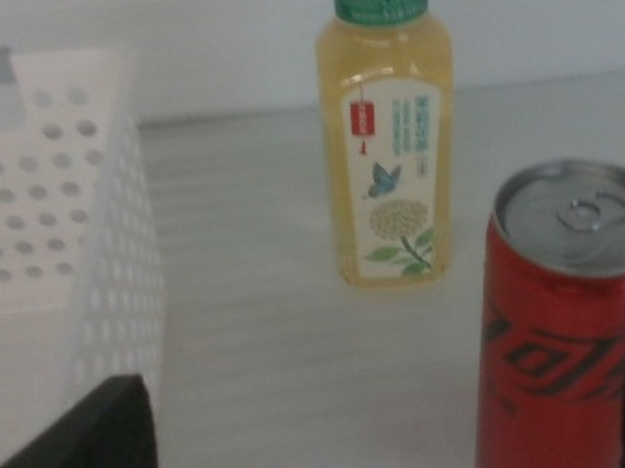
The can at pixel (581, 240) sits 14.0 centimeters from the gripper's fingertips.
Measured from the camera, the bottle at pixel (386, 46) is 35.0 centimeters away.
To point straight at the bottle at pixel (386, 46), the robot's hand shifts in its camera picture up.
